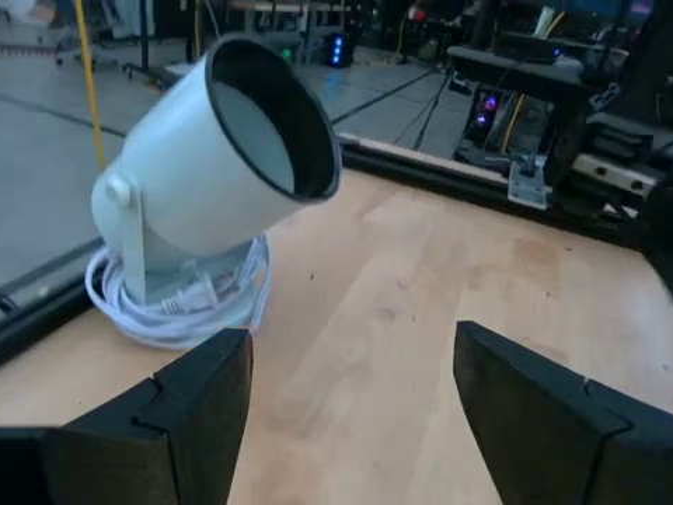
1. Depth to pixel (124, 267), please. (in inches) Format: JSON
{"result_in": 11.5}
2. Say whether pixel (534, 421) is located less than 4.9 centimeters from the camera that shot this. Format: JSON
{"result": false}
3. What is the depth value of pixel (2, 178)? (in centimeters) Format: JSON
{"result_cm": 214.1}
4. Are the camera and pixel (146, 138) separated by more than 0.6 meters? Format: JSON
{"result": false}
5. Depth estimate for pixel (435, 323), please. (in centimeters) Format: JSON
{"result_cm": 38.9}
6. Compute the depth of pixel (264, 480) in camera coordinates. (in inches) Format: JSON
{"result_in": 9.4}
